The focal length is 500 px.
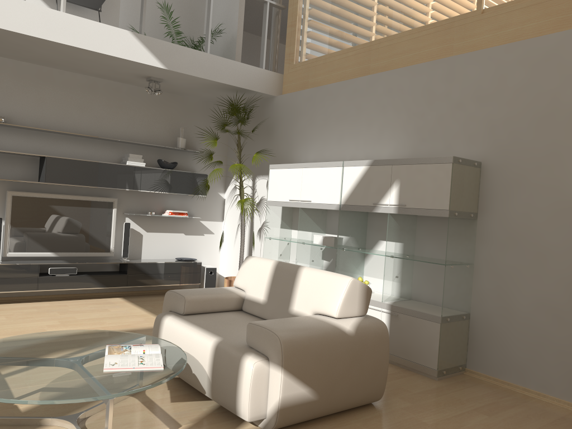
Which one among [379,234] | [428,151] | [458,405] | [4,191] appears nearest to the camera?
[458,405]

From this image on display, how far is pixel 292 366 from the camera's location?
8.93 ft

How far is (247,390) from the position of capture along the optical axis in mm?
2710

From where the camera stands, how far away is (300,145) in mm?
5956

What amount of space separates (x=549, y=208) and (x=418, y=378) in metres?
1.63

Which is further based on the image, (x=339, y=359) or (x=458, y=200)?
(x=458, y=200)

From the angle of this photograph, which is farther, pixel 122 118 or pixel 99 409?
pixel 122 118

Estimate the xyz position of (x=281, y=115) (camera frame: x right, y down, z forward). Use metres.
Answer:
(-0.05, -1.25, 6.27)

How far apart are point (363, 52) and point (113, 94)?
10.3 feet

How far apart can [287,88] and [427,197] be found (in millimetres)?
2991

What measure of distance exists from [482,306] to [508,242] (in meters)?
0.57

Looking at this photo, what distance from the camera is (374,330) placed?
3165 mm

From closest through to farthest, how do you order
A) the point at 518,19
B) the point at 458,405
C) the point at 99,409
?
the point at 99,409 < the point at 458,405 < the point at 518,19

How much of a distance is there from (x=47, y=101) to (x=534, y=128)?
510 cm

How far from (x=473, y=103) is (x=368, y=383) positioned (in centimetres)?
250

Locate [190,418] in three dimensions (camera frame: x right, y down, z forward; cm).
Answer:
(-56, 119, 288)

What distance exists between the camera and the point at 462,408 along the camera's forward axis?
131 inches

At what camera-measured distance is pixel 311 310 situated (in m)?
3.29

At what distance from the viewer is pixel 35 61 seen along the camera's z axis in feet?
18.1

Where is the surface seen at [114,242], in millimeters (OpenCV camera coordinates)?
(-2153, 354, 6210)

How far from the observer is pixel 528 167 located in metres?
3.78

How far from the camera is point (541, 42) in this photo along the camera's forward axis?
3752 millimetres

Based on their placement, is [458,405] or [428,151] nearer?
[458,405]
